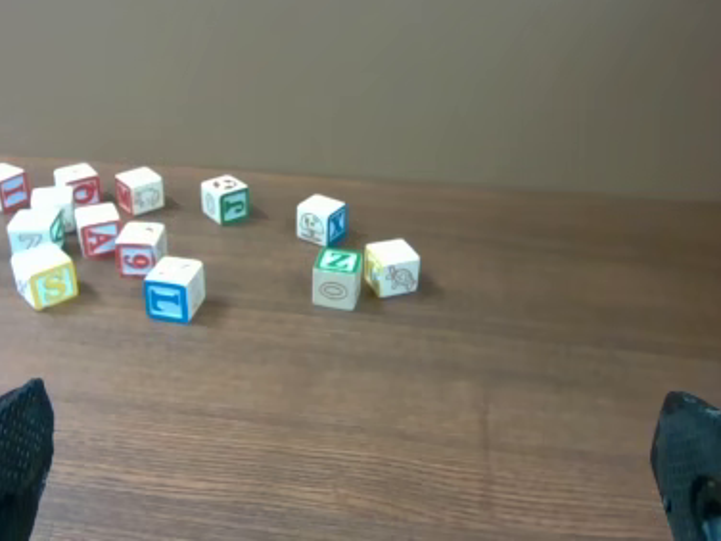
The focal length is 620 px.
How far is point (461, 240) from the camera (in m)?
0.53
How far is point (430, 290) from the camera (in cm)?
46.4
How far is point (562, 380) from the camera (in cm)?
38.2
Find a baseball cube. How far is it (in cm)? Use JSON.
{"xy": [392, 261], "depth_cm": 44.4}
